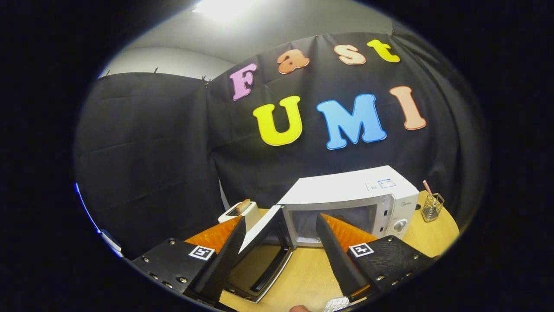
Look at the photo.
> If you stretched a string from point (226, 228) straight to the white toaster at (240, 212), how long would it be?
I get 0.483 m.
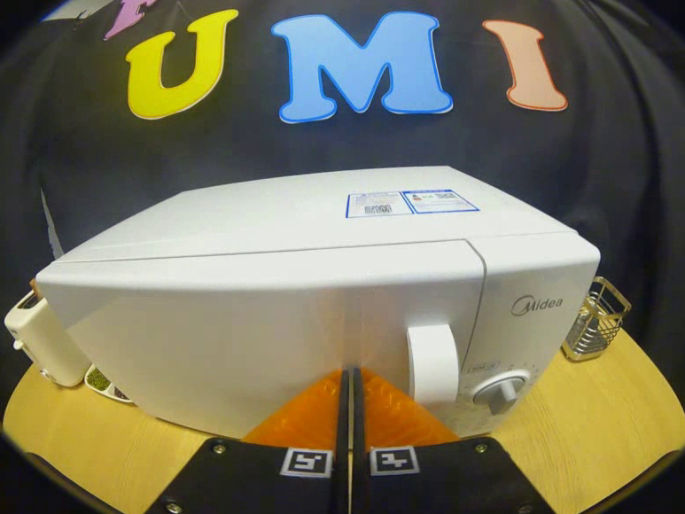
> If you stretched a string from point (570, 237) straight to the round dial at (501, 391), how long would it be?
I get 0.115 m.
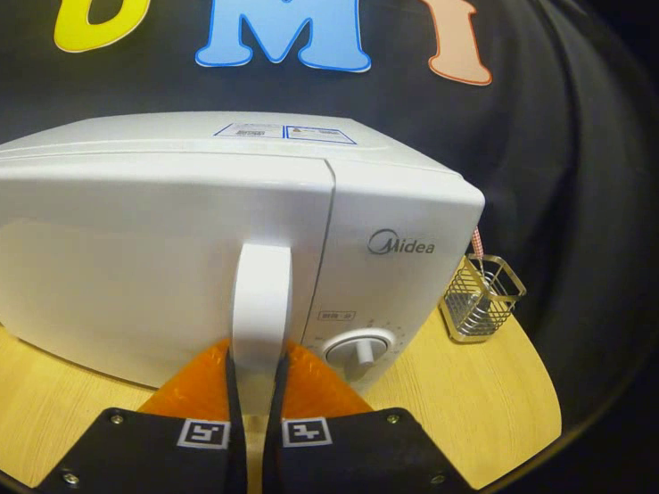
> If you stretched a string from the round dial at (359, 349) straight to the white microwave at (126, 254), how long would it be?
I get 0.128 m.
